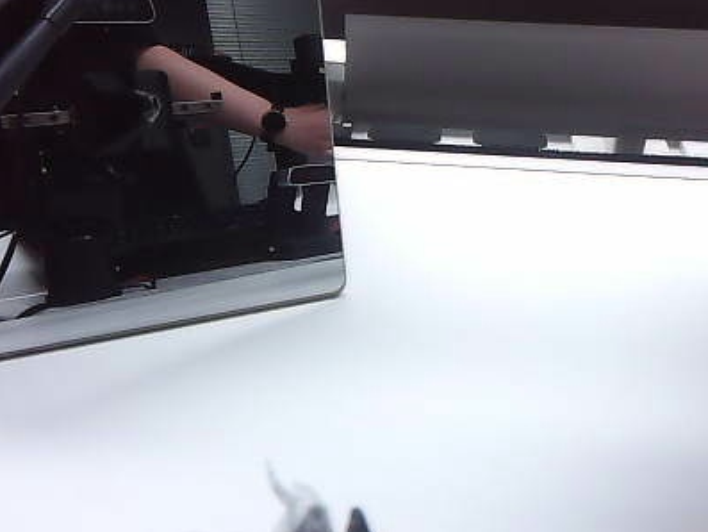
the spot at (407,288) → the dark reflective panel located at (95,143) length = 15cm.
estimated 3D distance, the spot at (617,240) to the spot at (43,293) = 27cm.
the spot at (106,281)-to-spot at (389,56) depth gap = 21cm.
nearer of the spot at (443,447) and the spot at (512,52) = The spot at (443,447).
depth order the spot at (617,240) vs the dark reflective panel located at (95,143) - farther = The spot at (617,240).
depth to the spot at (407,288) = 38cm.
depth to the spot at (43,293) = 34cm.
